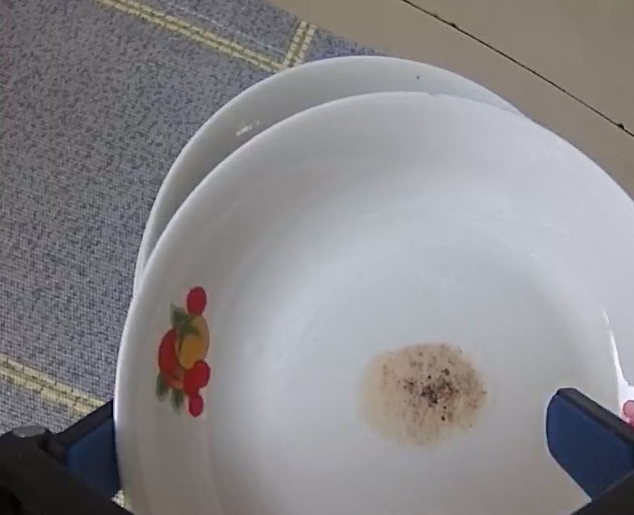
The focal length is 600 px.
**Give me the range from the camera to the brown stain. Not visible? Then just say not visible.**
approximately 7.1 inches

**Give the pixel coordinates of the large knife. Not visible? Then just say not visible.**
not visible

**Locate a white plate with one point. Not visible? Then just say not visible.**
(411, 290)

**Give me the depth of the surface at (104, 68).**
approximately 8.3 inches

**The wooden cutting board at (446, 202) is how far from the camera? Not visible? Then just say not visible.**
not visible

